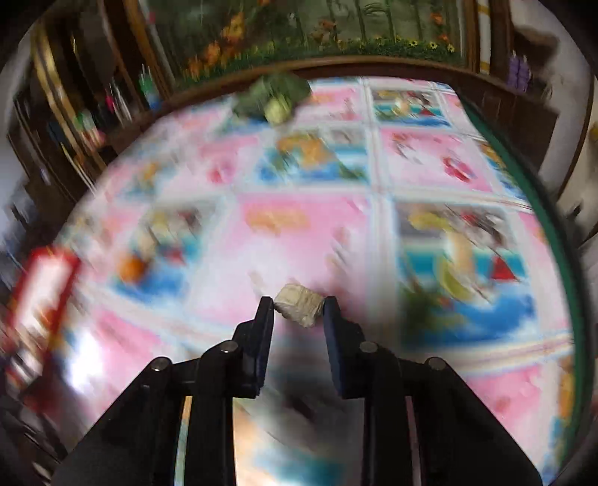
**Point (262, 368) — depth? No need to be exact. Spell it out.**
Eight centimetres.

**The blurred orange near (131, 267) — depth? No need to be exact. Spell it out.**
Nineteen centimetres.

**Point (151, 241) — depth? No need to be exact. Spell it out.**
Twenty-two centimetres.

**Point (424, 241) — depth? No need to be exact. Spell it out.**
Sixteen centimetres.

